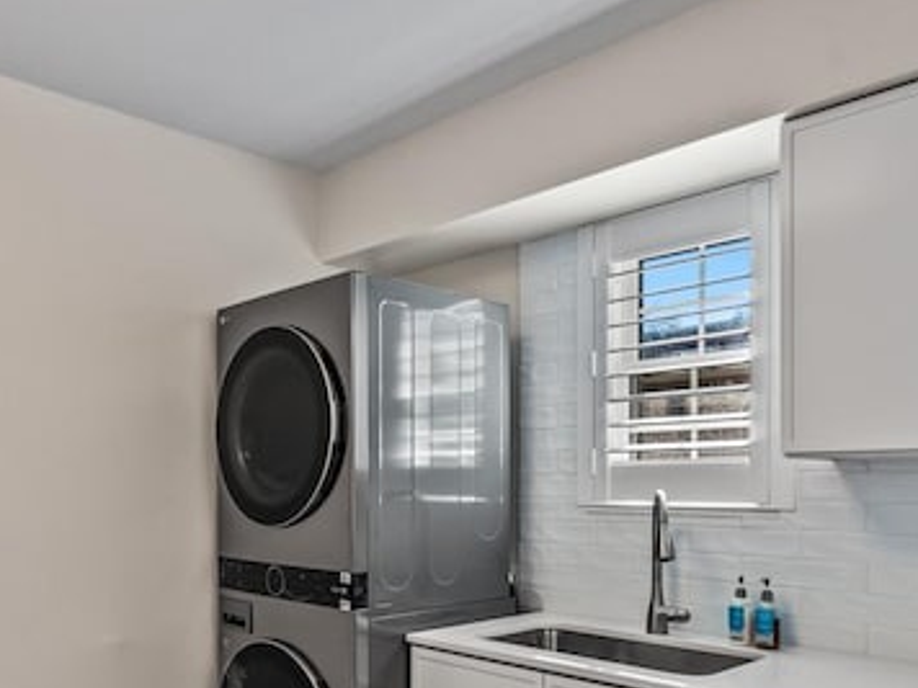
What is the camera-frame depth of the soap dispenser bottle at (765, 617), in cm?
230.3
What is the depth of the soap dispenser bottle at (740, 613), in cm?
238.7
